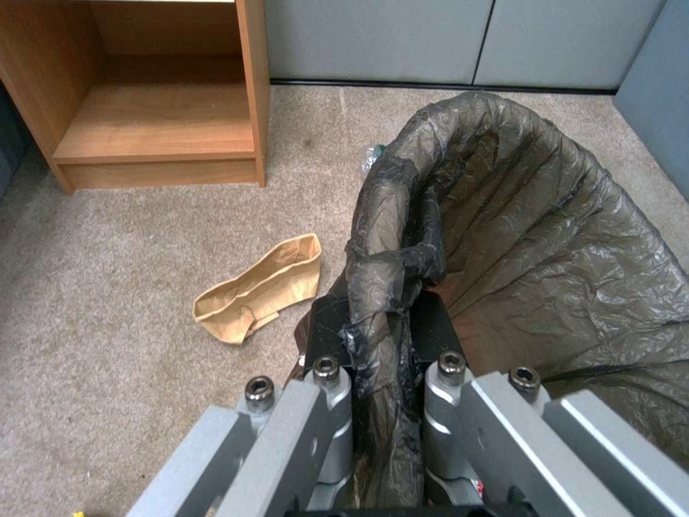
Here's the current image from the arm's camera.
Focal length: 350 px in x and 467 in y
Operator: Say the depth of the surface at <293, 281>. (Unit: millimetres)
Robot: Maybe 584 millimetres.
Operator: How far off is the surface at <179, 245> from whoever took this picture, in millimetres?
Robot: Maybe 647 millimetres.
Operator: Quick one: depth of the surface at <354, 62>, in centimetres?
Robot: That's 92.4 centimetres.
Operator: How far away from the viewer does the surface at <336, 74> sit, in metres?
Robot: It's roughly 0.941 metres from the lens.
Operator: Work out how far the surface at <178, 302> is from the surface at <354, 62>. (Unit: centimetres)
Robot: Estimated: 63.8 centimetres.
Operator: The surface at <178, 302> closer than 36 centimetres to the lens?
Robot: No.
